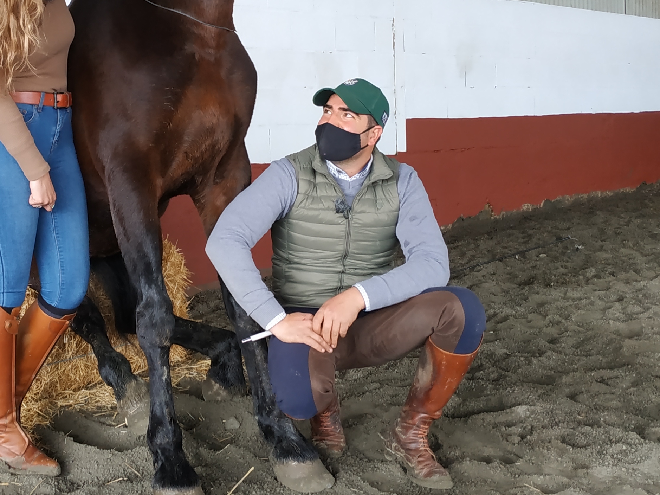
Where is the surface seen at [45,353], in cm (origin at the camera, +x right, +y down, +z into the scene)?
(-78, 29, 233)

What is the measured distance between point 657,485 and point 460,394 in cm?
75

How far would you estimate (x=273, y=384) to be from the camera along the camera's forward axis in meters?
2.27

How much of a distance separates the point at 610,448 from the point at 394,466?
604 millimetres

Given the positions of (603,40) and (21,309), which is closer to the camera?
(21,309)

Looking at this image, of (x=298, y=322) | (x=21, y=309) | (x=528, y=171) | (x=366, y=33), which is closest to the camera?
(x=298, y=322)

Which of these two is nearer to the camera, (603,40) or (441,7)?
(441,7)

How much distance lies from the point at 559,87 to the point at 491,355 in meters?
4.74

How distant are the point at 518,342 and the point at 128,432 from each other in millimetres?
1681

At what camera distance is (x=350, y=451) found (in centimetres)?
246

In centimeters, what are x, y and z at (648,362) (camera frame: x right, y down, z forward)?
(112, 40, 337)

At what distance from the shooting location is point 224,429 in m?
2.60

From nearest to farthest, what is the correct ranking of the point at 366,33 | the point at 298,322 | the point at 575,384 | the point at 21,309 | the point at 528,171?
1. the point at 298,322
2. the point at 21,309
3. the point at 575,384
4. the point at 366,33
5. the point at 528,171

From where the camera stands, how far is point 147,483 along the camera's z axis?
224cm

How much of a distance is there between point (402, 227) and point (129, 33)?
2.85 feet

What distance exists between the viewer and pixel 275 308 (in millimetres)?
2095

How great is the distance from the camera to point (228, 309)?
2420 millimetres

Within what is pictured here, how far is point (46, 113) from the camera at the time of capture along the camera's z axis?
2.05 m

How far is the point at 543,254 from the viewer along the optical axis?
18.0 ft

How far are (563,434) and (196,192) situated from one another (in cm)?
125

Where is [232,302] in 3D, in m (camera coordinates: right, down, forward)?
(-0.28, 0.15, 2.42)

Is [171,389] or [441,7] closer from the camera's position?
[171,389]

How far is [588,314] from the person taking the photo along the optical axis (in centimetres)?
407
